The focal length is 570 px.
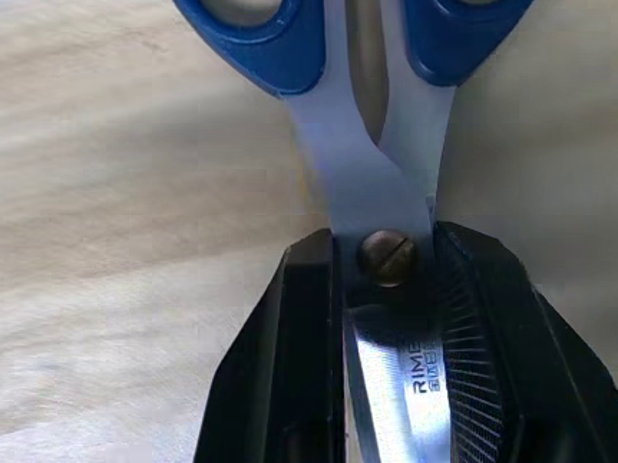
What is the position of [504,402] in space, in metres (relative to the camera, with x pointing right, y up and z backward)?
(0.021, -0.019, -0.062)

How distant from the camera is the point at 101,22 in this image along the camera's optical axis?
11.2cm

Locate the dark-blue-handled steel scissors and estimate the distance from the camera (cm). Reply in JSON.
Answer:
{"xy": [357, 7], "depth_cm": 9.4}

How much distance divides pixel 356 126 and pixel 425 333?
1.43 inches

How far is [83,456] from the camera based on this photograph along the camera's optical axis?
0.377 feet

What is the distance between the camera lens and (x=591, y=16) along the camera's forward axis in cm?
10.4

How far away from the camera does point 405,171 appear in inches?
3.73

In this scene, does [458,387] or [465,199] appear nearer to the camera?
[458,387]

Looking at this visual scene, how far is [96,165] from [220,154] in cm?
2.6

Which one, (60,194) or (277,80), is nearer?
(277,80)

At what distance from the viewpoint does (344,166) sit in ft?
0.31

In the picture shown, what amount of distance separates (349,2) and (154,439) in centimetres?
9.0

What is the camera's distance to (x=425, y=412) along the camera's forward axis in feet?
0.32

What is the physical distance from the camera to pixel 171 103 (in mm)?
110

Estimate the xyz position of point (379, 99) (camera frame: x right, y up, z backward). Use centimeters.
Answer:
(1.2, 2.2, -9.5)

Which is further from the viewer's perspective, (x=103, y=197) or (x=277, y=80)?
(x=103, y=197)

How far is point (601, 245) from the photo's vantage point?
106 mm

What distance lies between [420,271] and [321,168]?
2.4cm
